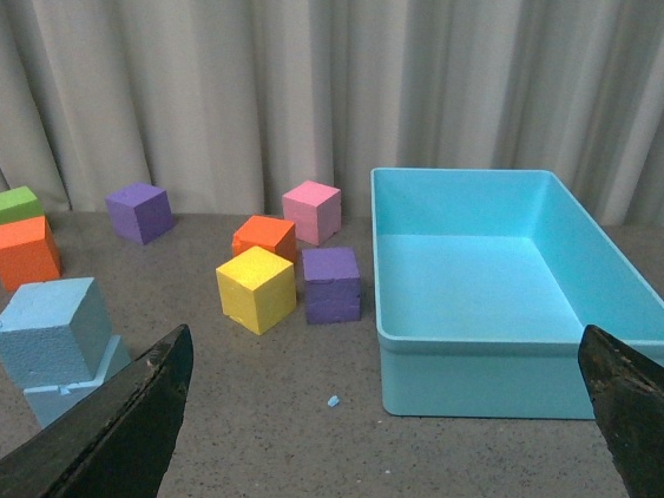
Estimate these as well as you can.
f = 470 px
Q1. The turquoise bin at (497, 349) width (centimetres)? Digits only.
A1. 28.8

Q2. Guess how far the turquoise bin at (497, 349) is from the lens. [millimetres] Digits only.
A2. 351

